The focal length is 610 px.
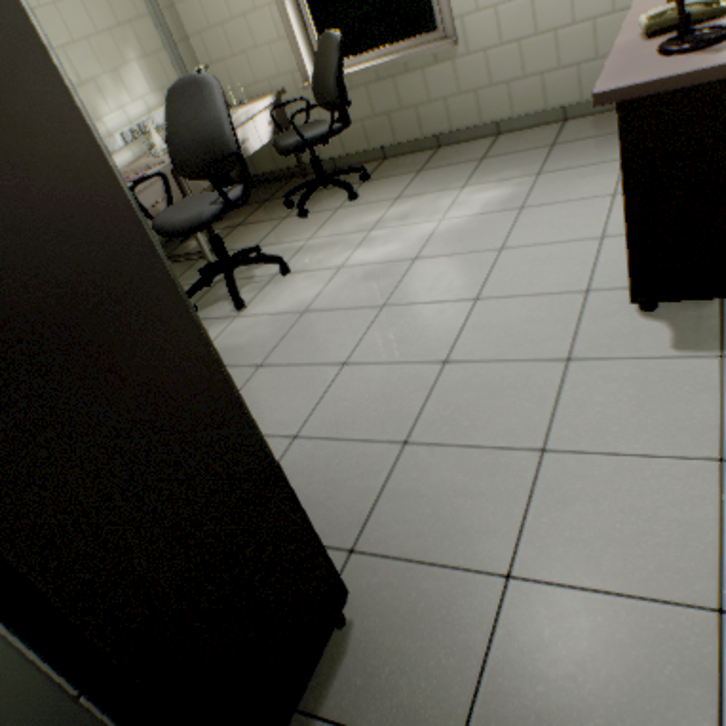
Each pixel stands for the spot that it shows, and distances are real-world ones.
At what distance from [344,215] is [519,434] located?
2.87 metres

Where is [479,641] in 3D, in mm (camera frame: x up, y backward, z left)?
(-716, -1512, -298)

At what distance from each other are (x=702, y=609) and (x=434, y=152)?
4.35 meters

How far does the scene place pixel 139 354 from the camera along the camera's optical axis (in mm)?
1051

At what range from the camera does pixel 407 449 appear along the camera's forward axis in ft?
7.24

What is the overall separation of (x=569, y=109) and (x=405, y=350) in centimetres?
290

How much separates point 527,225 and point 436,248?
51 cm

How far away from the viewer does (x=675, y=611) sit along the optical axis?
1.43 metres

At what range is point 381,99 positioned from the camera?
5.16m

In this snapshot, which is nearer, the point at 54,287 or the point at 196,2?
the point at 54,287

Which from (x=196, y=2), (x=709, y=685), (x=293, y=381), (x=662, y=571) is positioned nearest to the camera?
(x=709, y=685)

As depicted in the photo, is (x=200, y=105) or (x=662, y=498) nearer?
(x=662, y=498)

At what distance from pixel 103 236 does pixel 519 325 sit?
1.98m

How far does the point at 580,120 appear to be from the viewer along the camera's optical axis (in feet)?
15.1

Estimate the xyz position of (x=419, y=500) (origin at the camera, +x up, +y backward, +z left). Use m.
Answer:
(-0.46, -1.98, -0.18)

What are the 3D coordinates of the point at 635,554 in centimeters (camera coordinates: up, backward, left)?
(-51, -158, -72)

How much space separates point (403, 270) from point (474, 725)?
8.22ft

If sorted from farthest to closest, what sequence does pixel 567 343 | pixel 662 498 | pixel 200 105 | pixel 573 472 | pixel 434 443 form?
pixel 200 105 > pixel 567 343 > pixel 434 443 > pixel 573 472 > pixel 662 498

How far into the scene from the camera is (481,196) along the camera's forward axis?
4.00 metres

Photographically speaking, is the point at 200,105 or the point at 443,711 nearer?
the point at 443,711

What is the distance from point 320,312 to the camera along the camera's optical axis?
337cm

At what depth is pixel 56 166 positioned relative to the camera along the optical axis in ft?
3.05

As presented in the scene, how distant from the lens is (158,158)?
4529 mm
